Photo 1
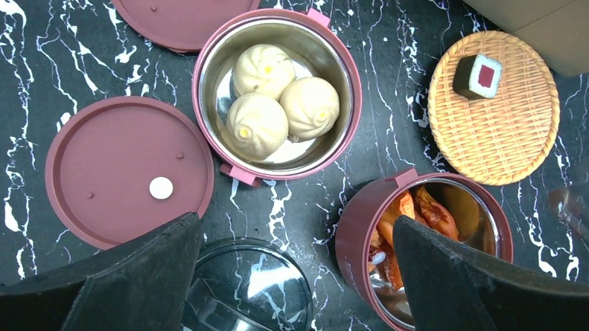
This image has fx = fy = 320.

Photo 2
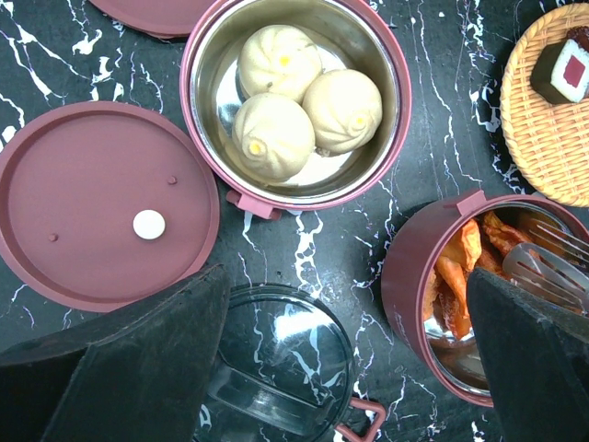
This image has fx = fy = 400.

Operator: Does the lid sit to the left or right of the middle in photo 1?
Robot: Left
